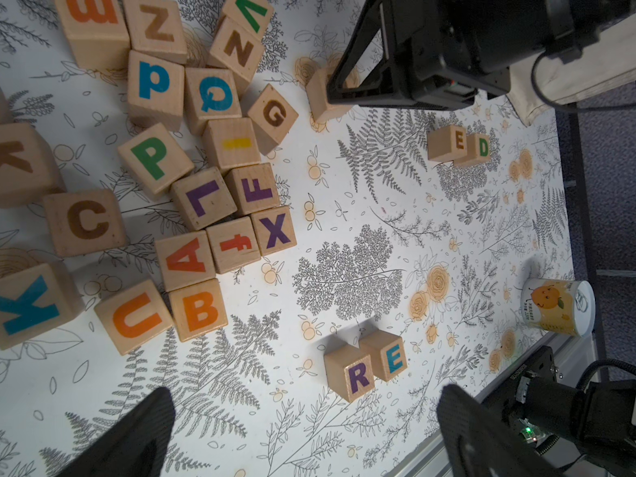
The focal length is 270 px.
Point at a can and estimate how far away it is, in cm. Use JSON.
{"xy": [557, 303], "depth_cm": 38.6}
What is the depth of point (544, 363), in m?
0.44
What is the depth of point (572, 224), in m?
0.56
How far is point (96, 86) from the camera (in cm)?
17.1
